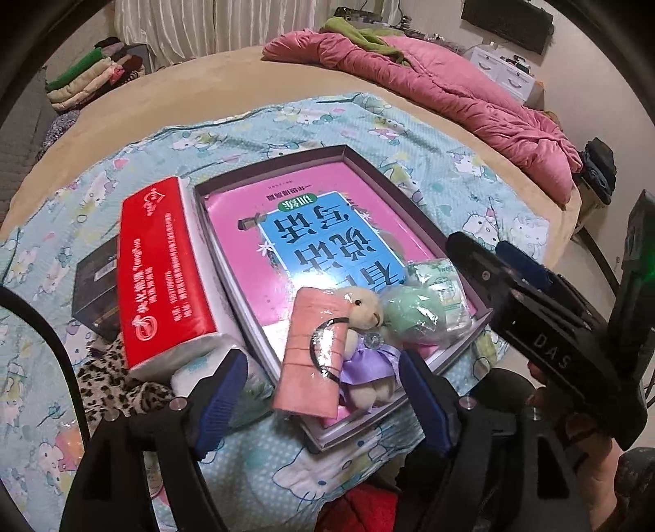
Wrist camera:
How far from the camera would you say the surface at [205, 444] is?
About 6.5 centimeters.
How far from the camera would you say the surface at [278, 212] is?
About 28.1 centimeters.
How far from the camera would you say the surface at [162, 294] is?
About 13.6 centimeters.
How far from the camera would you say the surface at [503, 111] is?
About 48.6 centimeters.
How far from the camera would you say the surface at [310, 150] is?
About 31.1 centimeters.
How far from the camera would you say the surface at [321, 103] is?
About 47.4 centimeters.
